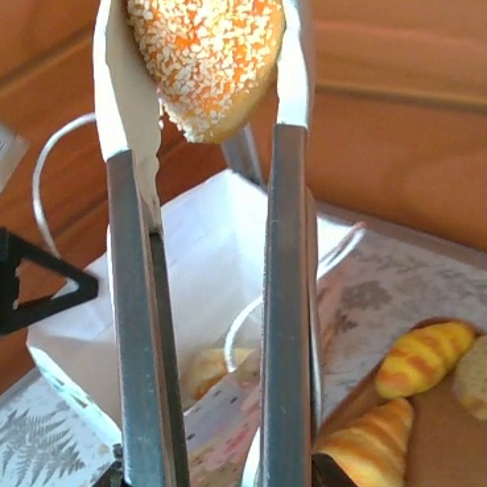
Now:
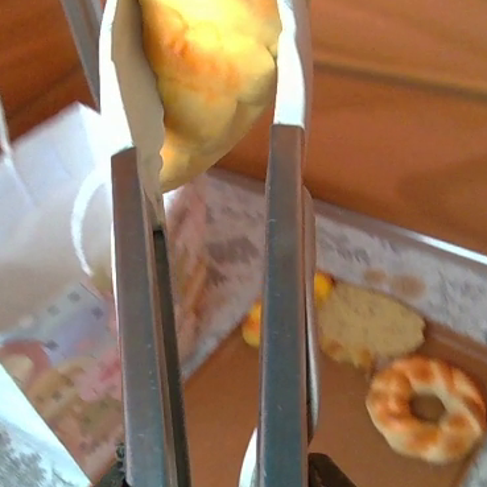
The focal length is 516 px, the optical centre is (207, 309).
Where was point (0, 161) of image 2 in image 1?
hidden
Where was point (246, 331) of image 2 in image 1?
[379, 383]
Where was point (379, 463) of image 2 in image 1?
out of view
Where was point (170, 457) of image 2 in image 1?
on the gripper
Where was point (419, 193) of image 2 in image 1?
out of view
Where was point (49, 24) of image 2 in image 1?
hidden
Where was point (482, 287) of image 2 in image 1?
out of view
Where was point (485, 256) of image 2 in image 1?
out of view
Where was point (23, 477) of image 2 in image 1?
out of view
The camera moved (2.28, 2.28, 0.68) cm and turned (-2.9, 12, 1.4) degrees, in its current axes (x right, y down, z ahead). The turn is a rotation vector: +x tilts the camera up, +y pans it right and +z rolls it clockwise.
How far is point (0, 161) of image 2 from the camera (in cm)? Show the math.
In image 1: hidden, so can't triangulate
Depth: about 36.8 cm
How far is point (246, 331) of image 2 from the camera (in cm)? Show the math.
In image 1: (379, 383)
Lens distortion: small
Without the rotation = (379, 383) rotated by (2.9, -12, -1.4) degrees = (266, 351)
Parallax in x = 266 - 246 = 20 px
Pixels from centre = 266 - 207 = 59 px
Depth = (focal length * move right - pixels from centre * move ahead) / parallax = (516 * 2.28 - 59 * 0.68) / 20 = (1176.48 - 40.12) / 20 = 1136.36 / 20 = 56.8 cm
